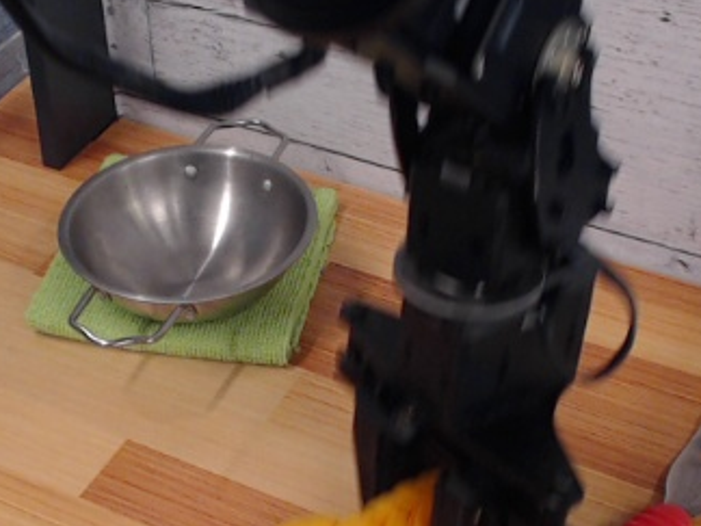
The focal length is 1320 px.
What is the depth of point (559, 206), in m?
0.321
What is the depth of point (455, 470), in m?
0.386
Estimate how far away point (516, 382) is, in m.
0.367
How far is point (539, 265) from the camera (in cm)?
34.7
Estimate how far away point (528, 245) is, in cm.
33.2
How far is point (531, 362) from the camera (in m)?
0.366
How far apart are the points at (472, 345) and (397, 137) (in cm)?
5.8
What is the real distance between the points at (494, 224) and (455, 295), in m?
0.025
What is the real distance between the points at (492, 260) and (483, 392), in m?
0.047
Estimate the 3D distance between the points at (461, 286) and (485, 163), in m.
0.034
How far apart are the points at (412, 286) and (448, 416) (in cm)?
4.3
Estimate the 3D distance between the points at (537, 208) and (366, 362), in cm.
11.2
